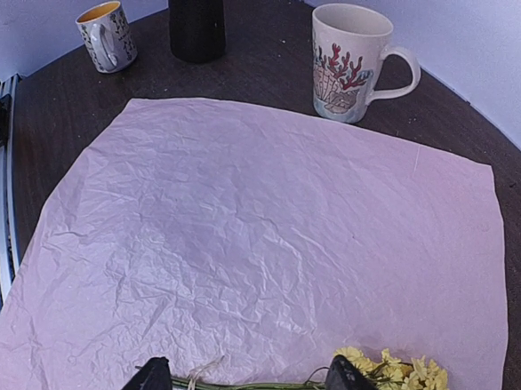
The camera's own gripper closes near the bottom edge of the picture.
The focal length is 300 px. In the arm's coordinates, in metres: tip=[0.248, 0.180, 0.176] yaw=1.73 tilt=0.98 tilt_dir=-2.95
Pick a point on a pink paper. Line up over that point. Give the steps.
Pink paper: at (268, 239)
Going straight down, the gripper lands at: (256, 377)
Gap right in the picture ≈ 0.014 m
Gap up in the picture ≈ 0.131 m
Picture right, in the arm's axes = (cos(yaw), sin(yaw)) = (cos(1.73), sin(1.73)) = (-0.159, 0.987)
Picture up, in the arm's axes = (-sin(yaw), cos(yaw)) = (-0.987, -0.159)
Move = gap right * picture right + gap up * picture up = 0.014 * (-0.159, 0.987) + 0.131 * (-0.987, -0.159) = (-0.132, -0.007) m
Target = tip + move = (0.248, 0.180) + (-0.132, -0.007) = (0.116, 0.173) m
Length of the move = sqrt((-0.132)^2 + (-0.007)^2) = 0.132 m
Lined up before moving (within 0.02 m)? 0.132 >= 0.02, so no
